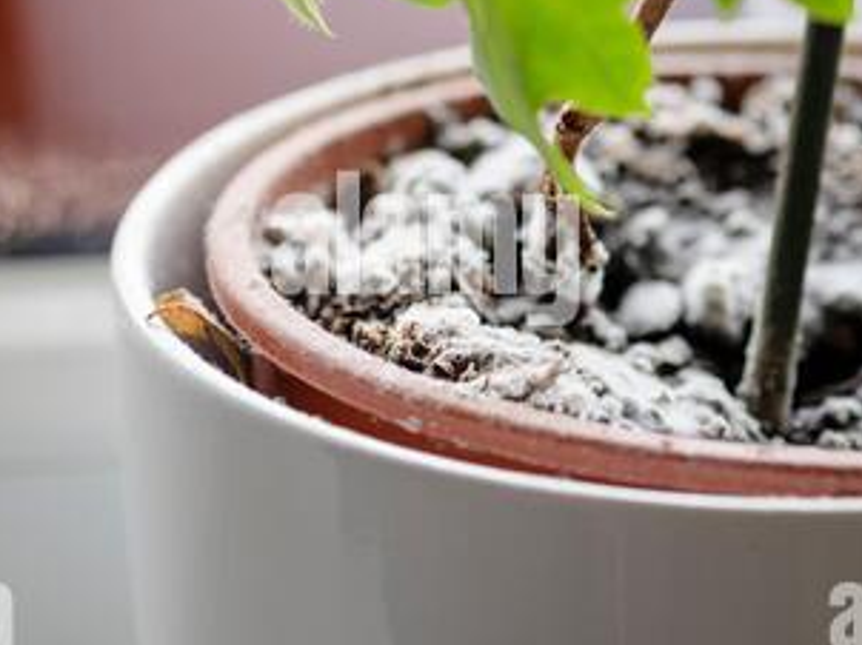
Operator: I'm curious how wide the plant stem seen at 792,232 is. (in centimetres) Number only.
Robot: 0.5
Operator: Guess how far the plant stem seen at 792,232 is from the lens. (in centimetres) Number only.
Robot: 40.9
